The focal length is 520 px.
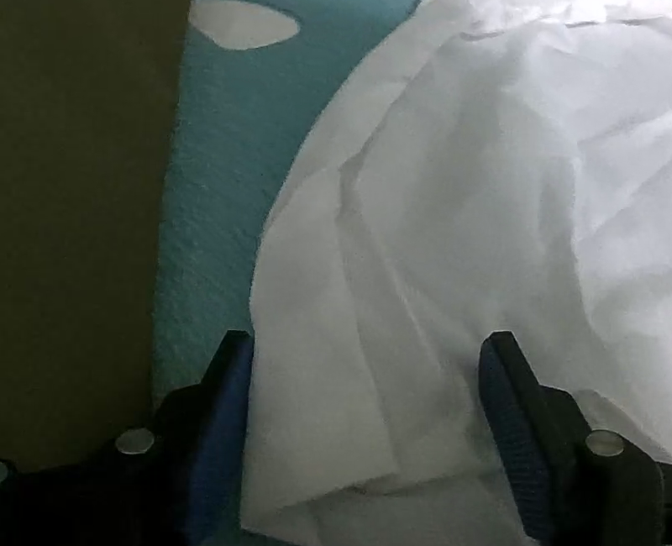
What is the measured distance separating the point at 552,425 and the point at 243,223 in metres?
0.096

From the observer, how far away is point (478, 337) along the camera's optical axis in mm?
124

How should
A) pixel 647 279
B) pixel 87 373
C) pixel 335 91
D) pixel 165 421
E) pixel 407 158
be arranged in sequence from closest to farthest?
pixel 165 421, pixel 87 373, pixel 647 279, pixel 407 158, pixel 335 91

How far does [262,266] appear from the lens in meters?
0.133

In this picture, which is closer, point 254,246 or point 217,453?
point 217,453

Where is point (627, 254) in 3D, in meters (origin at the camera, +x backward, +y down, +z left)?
(-0.135, -0.003, -0.085)

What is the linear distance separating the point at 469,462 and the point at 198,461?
6.0cm

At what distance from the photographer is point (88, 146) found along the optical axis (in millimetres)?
130

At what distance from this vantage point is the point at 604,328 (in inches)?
4.81

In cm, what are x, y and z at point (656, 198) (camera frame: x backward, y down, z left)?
(-14.7, -2.2, -10.6)

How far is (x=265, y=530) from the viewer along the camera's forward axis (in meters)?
0.103

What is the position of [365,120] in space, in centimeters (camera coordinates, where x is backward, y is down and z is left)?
(-16.2, -4.9, -0.9)

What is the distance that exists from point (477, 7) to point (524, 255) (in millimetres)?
135

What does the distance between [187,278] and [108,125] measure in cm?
5.1

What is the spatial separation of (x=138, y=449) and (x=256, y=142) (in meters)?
0.108

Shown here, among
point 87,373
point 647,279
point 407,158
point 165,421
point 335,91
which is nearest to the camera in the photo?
point 165,421

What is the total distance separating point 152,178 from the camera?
0.141 meters

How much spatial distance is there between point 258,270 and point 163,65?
0.272 feet

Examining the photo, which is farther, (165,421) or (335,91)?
(335,91)

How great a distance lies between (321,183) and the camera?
14.7 cm

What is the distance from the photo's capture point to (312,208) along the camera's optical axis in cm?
14.2

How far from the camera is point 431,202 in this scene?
0.477ft

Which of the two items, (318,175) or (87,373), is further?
(318,175)
